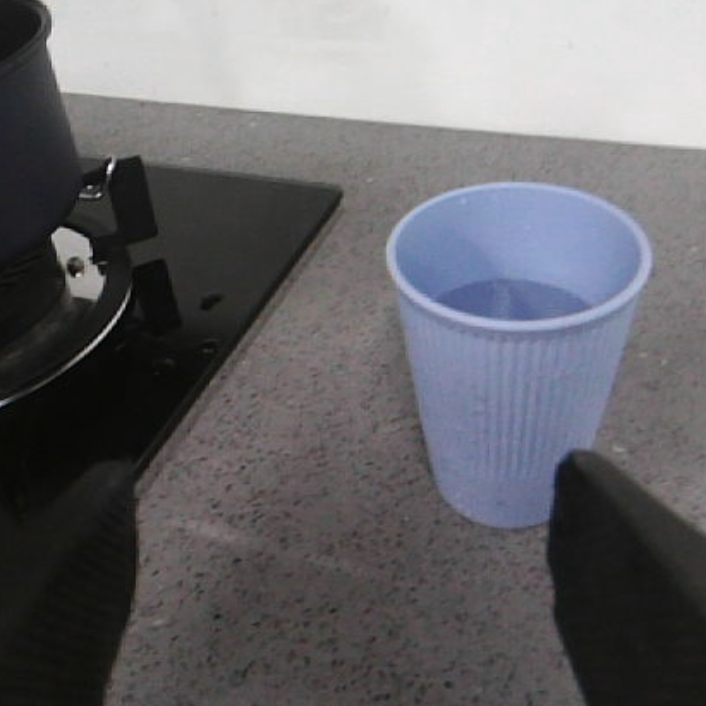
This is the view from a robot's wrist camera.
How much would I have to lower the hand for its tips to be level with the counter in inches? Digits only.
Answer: 6.6
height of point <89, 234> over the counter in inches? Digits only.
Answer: 0.8
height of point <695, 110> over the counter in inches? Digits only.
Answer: 0.8
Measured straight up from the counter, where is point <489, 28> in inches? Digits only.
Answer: 2.6
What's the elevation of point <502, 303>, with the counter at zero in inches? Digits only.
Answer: 2.7
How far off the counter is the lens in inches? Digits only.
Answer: 10.3
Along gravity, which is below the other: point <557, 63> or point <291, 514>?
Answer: point <291, 514>
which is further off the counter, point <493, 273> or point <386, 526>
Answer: point <493, 273>
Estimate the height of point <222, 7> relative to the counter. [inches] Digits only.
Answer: 2.9
